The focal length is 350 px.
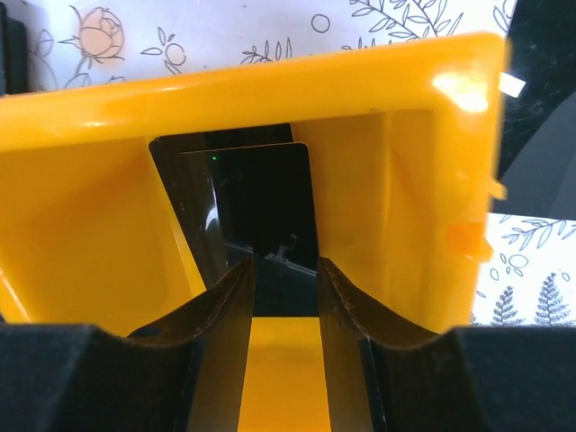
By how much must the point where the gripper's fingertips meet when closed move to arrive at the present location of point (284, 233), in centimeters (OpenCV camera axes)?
(0.0, -1.4, 0.7)

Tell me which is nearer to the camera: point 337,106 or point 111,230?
point 337,106

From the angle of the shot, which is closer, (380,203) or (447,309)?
(447,309)

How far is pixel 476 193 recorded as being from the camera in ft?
0.247

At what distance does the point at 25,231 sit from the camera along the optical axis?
0.101m

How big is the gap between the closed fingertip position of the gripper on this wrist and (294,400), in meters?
0.069

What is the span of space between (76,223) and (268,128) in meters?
0.075

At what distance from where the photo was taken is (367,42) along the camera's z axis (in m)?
0.122

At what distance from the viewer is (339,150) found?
136mm

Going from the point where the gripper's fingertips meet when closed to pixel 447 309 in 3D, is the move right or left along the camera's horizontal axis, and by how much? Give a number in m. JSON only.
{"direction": "right", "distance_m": 0.043}

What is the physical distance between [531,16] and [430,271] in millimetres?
91

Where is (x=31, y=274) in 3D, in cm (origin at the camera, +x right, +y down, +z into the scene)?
(-7.6, 1.6, 10.3)

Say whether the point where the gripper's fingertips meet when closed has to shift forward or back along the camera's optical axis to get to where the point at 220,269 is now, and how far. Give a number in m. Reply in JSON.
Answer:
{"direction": "forward", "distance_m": 0.020}

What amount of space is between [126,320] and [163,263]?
30 mm

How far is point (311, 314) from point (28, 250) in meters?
0.122

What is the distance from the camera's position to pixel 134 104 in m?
0.071

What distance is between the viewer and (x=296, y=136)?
0.444 ft

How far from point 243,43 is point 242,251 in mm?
86

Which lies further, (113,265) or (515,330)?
(113,265)

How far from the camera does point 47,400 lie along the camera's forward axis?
0.029m

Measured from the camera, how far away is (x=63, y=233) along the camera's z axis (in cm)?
11.2

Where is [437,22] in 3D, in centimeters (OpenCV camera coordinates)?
(5.0, -6.6, 11.6)

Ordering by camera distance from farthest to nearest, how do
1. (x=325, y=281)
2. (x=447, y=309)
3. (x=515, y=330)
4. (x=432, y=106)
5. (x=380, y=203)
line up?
(x=380, y=203) > (x=325, y=281) > (x=447, y=309) > (x=432, y=106) > (x=515, y=330)

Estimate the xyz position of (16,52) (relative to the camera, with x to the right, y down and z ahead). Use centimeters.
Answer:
(-10.1, -6.2, 12.9)

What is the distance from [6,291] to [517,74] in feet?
0.571

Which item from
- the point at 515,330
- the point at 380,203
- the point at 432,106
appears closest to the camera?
the point at 515,330

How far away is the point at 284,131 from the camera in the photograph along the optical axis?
134 mm
